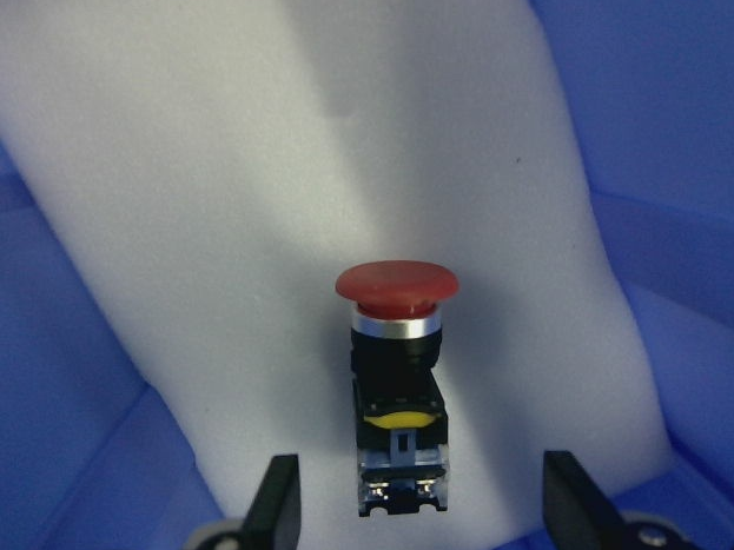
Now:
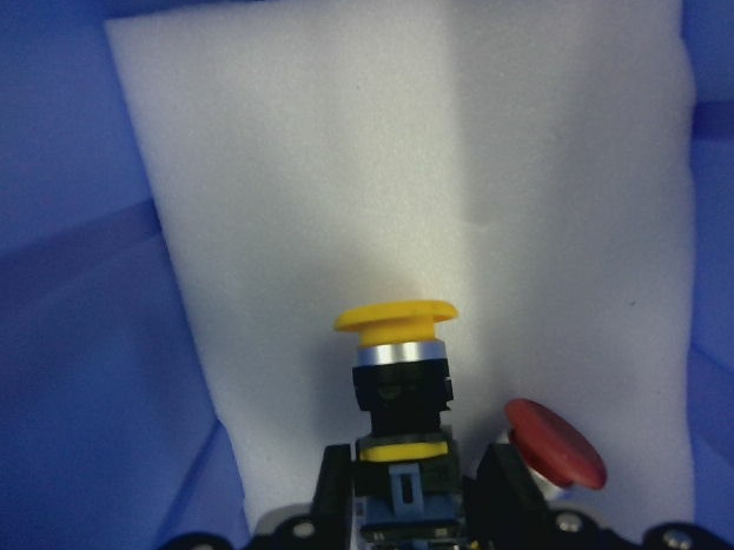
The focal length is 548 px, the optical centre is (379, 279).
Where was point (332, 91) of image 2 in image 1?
[158, 18]
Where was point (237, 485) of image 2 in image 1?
[182, 443]
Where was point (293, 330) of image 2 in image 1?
[192, 271]
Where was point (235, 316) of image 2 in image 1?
[130, 270]
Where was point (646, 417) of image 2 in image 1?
[569, 275]
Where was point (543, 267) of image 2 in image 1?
[418, 145]
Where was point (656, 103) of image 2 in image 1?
out of view
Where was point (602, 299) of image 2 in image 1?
[487, 163]
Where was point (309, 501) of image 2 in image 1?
on the gripper
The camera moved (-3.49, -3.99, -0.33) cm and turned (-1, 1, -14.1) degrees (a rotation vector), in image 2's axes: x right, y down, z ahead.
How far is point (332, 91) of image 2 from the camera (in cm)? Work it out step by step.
Same point in image 1: (158, 18)
Lens distortion: small
Without the rotation = (158, 18) rotated by (1, -1, 14.1) degrees = (218, -43)
Parallax in y = -43 - 91 = -134 px
Pixels from centre = -43 - 279 = -322 px
Depth = (focal length * move down - pixels from centre * move ahead) / parallax = (548 * (-3.99) - (-322) * (-0.33)) / (-134) = (-2186.52 - 106.26) / (-134) = -2292.78 / (-134) = 17.1 cm
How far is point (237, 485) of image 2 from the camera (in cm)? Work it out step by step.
Same point in image 1: (182, 443)
Lens distortion: small
Without the rotation = (182, 443) rotated by (1, -1, 14.1) degrees = (139, 380)
Parallax in y = 380 - 485 = -105 px
Pixels from centre = 380 - 279 = 101 px
Depth = (focal length * move down - pixels from centre * move ahead) / parallax = (548 * (-3.99) - 101 * (-0.33)) / (-105) = (-2186.52 - (-33.33)) / (-105) = -2153.19 / (-105) = 20.5 cm
